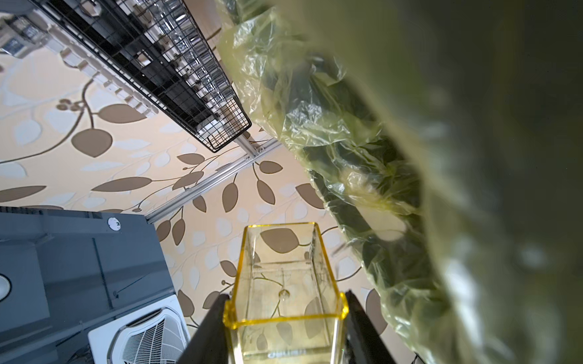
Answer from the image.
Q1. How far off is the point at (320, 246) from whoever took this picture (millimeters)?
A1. The point at (320, 246) sits about 118mm away.

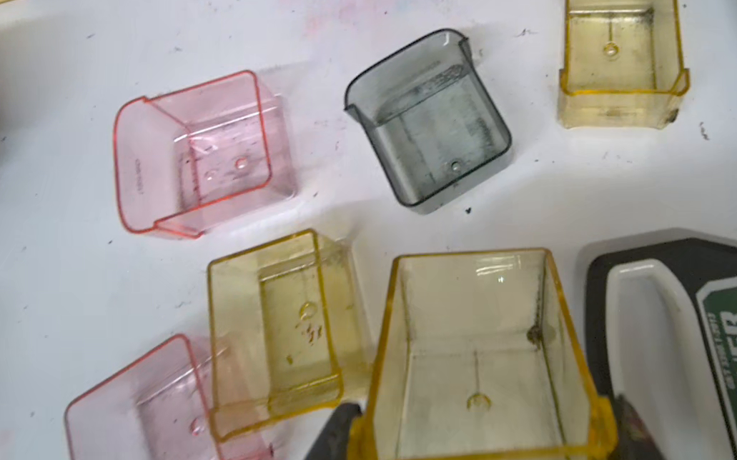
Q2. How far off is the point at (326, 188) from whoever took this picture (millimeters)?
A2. The point at (326, 188) sits about 231mm away.

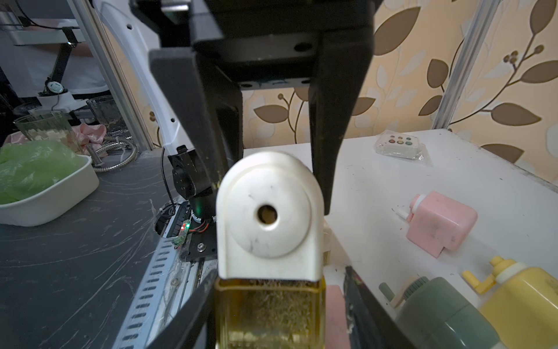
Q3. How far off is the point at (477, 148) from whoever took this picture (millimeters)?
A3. The point at (477, 148) sits about 569mm away.

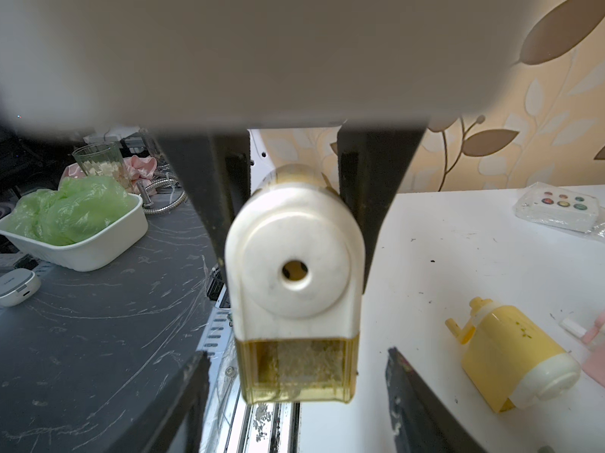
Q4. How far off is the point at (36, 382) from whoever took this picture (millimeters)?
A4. The point at (36, 382) sits about 309mm away.

